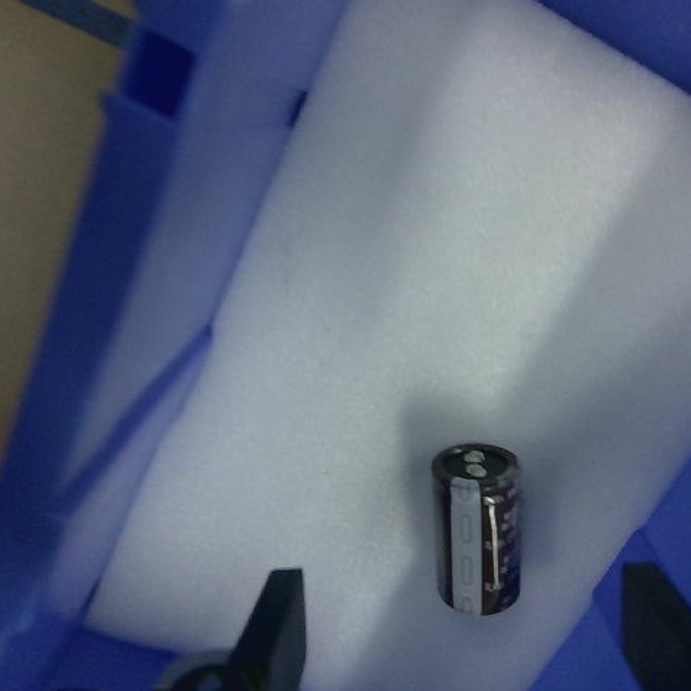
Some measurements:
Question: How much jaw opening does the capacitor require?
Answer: About 0.029 m.

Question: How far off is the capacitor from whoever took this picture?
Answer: About 0.229 m.

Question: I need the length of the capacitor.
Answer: About 0.061 m.

